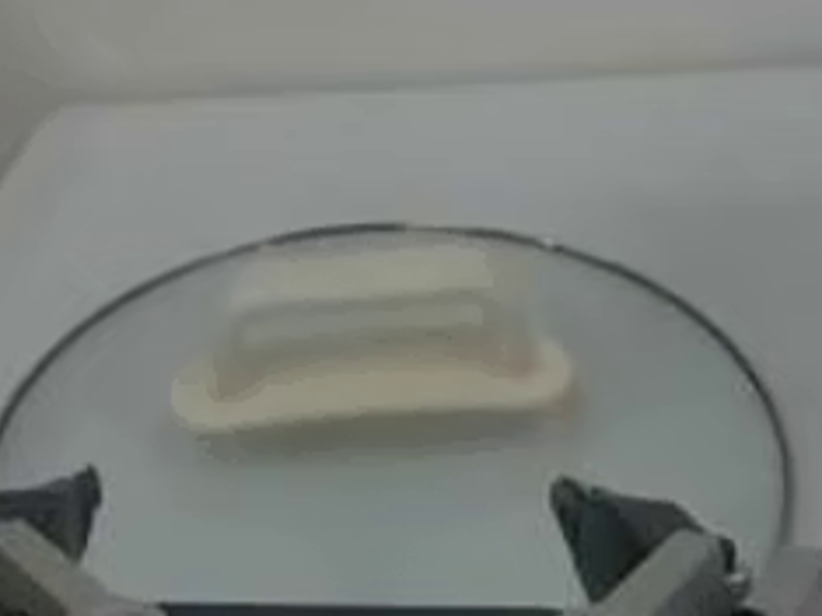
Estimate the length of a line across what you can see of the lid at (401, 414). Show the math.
Real size ≈ 29.3 cm
Opposite edges: (1, 414), (778, 414)
Size in the image = 778 - 1 = 777 px
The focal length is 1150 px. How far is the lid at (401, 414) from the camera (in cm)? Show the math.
Depth = focal length * real size / size in the image = 1150 * 29.3 / 777 = 43.4 cm
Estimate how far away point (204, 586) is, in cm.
37.3
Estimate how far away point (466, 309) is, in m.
0.379
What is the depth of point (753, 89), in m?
0.630
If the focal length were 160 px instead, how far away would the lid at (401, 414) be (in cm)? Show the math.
Depth = focal length * real size / size in the image = 160 * 29.3 / 777 = 6.0 cm
